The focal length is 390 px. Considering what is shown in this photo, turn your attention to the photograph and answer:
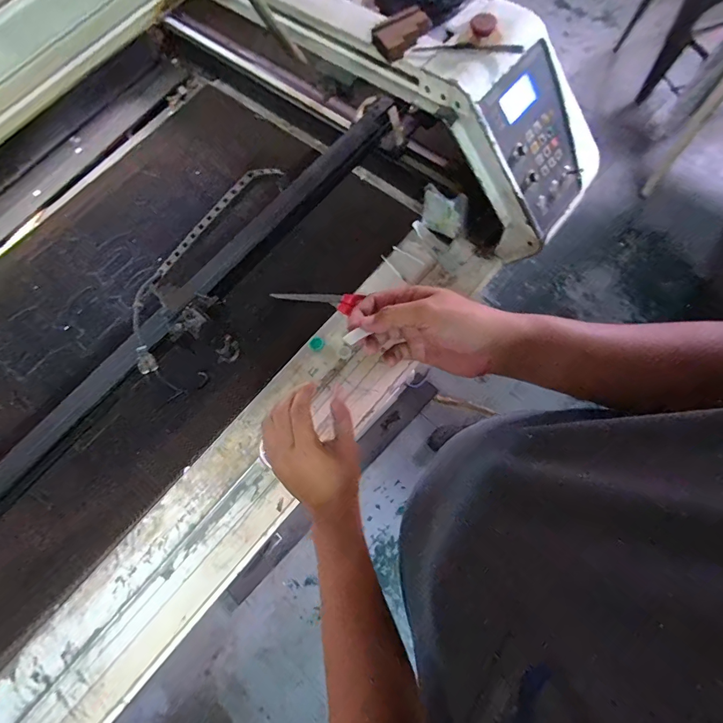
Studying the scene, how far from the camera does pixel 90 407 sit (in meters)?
0.838

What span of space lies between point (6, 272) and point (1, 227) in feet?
0.501

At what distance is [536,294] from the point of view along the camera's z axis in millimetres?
1739

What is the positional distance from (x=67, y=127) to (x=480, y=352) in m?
1.237

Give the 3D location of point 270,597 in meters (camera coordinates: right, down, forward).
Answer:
(-0.331, 0.855, 1.419)

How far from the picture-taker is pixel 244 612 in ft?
4.624

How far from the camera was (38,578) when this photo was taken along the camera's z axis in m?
0.739

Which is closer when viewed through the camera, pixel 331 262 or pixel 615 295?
pixel 331 262

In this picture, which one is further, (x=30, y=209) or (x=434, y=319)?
(x=30, y=209)

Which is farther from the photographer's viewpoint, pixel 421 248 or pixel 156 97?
pixel 156 97

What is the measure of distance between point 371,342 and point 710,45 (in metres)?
2.340

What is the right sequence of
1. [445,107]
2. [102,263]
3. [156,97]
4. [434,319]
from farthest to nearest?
[156,97]
[102,263]
[445,107]
[434,319]

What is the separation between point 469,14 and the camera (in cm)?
61.7

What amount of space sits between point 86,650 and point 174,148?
1.064 m

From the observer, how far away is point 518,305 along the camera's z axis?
1.737m

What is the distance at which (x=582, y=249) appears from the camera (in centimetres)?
177.2

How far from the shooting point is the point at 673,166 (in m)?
1.833

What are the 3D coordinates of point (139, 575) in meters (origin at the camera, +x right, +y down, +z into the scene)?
(-0.376, 0.363, 0.665)

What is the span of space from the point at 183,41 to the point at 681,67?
222.1 centimetres

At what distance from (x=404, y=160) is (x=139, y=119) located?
809mm

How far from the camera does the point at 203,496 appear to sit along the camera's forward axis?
2.281 ft

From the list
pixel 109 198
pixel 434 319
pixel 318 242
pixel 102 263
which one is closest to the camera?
pixel 434 319

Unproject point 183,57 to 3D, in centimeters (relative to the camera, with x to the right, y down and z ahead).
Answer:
(-49.3, -84.1, 108.4)
